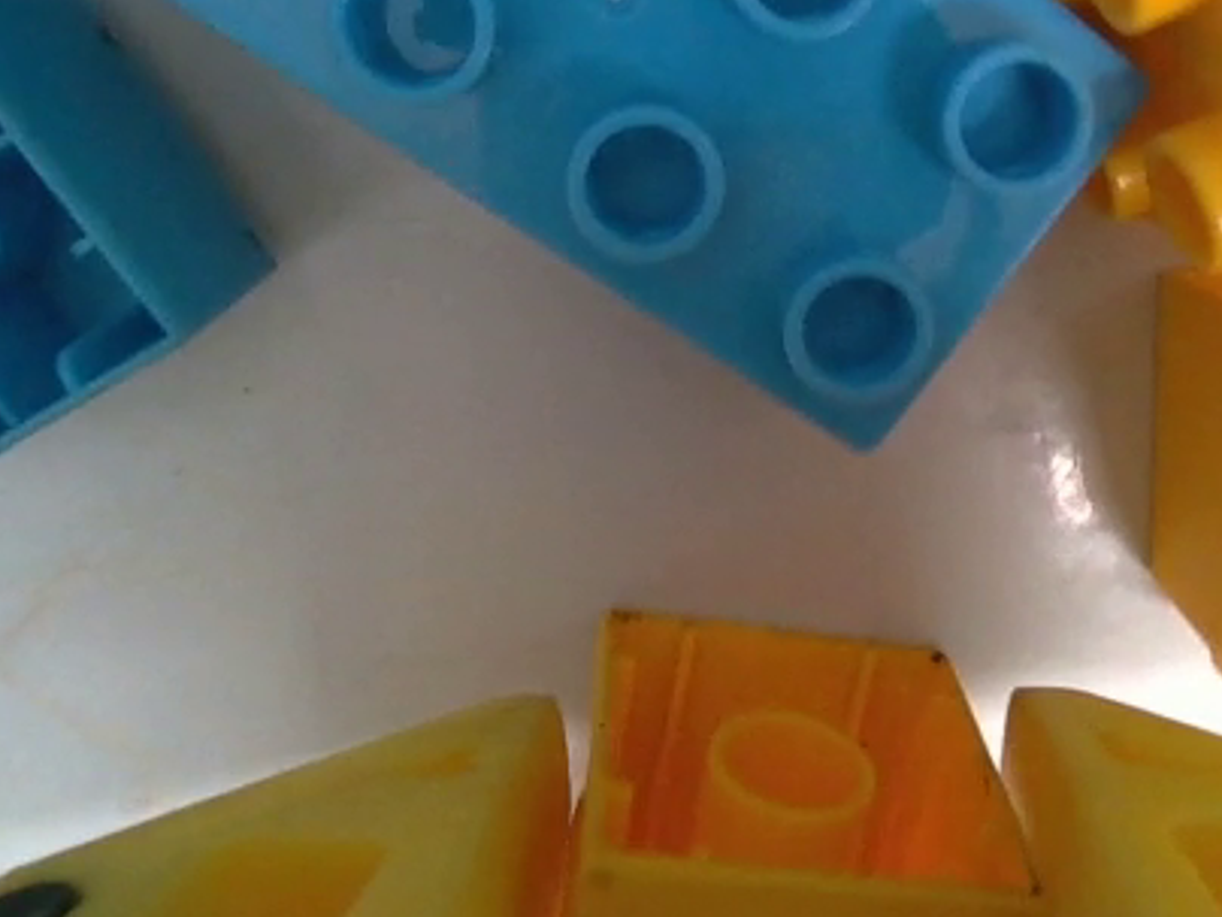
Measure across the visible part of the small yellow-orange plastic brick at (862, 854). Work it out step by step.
Real size ≈ 3.1 cm
Endpoints: (579, 822), (1033, 874)
Size in pixels = √((1033 - 579)² + (874 - 822)²) = 457 px
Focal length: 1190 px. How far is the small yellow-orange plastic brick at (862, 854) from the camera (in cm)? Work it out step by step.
Depth = focal length × real size / size in pixels = 1190 × 3.1 / 457 = 8.1 cm
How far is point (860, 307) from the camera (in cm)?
7.7
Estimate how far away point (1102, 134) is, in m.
0.075
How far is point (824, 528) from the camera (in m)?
0.103
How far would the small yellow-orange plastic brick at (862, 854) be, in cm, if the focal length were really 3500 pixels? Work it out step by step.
Depth = focal length × real size / size in pixels = 3500 × 3.1 / 457 = 23.7 cm
